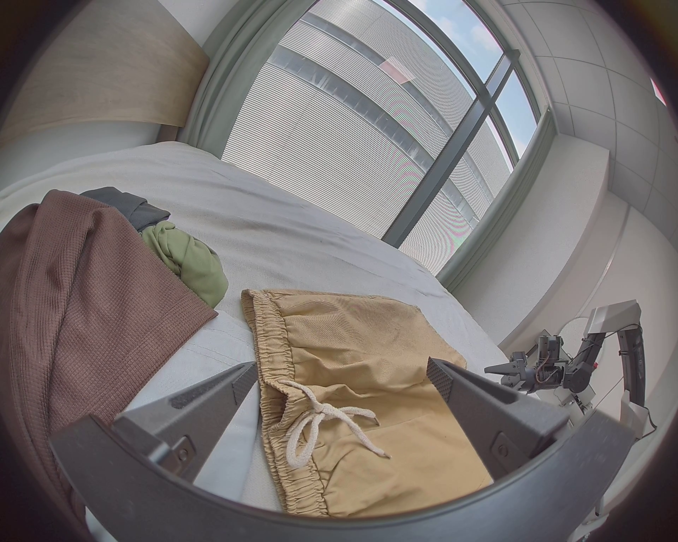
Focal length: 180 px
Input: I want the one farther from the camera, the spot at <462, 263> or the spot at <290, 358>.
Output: the spot at <462, 263>
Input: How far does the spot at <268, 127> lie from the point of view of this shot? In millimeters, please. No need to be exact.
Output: 831 millimeters
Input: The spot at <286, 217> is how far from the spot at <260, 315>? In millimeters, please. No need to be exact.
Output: 447 millimeters
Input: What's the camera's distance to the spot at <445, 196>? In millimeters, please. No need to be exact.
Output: 1337 millimeters
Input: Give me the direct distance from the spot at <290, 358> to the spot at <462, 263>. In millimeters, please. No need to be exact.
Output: 1979 millimeters
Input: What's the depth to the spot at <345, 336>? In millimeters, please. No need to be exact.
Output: 197 millimeters
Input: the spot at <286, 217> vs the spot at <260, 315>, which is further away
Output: the spot at <286, 217>
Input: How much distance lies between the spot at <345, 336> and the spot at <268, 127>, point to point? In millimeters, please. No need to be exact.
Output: 1160 millimeters
